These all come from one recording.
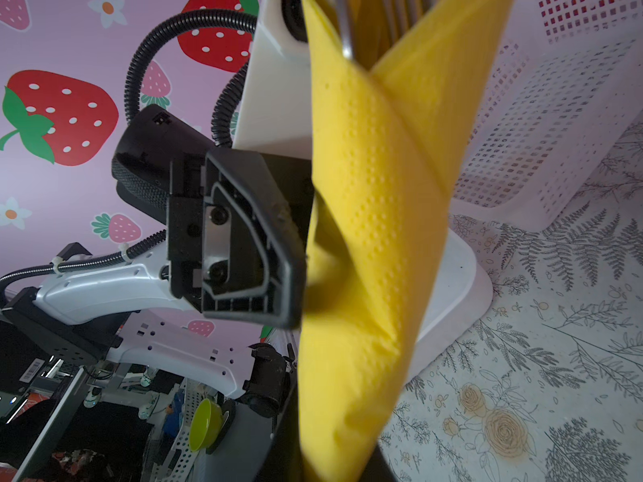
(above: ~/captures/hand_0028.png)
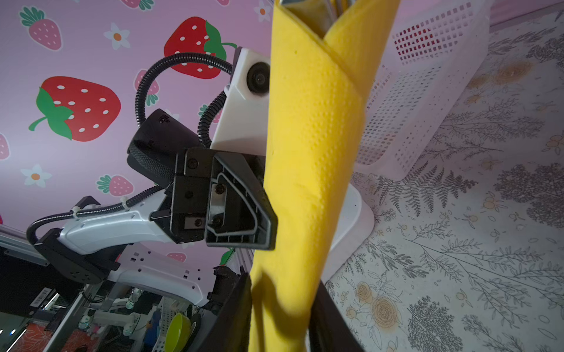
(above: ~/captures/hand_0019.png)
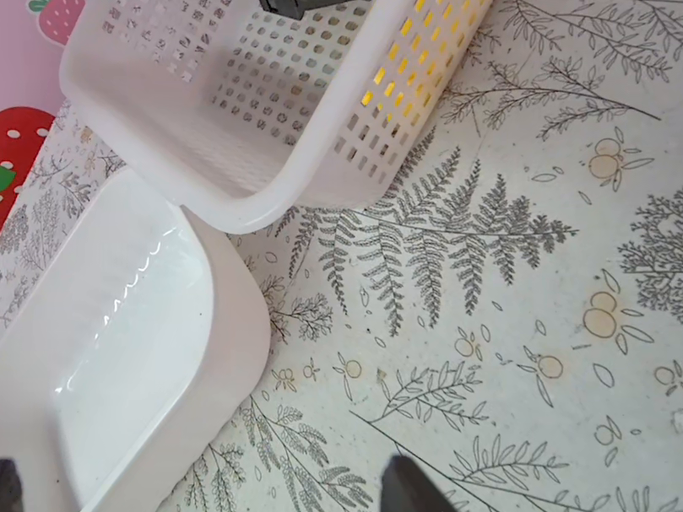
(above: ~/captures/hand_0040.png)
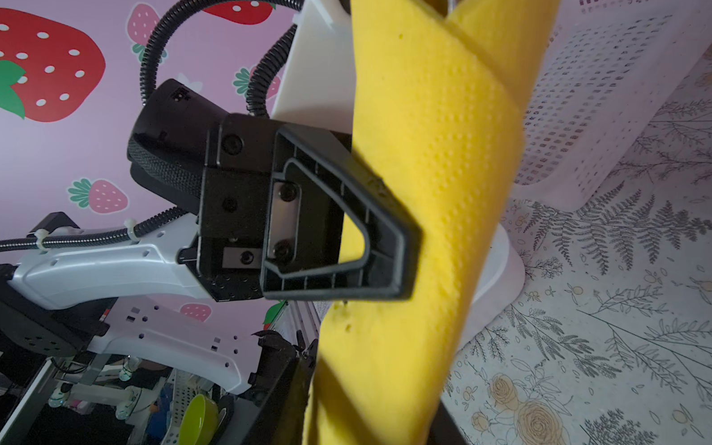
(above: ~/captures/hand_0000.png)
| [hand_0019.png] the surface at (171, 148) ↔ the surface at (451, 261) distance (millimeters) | 372 |
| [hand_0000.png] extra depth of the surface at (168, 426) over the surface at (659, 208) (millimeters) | 477 |
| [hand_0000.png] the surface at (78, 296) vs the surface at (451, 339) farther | surface at (78, 296) |
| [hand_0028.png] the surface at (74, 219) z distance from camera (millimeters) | 597 |
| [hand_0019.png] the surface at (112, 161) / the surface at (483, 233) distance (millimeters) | 864 |
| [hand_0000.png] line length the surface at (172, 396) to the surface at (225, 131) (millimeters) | 1003 |
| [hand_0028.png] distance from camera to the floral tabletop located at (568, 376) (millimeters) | 249 |
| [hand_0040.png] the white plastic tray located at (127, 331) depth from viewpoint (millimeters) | 409 |
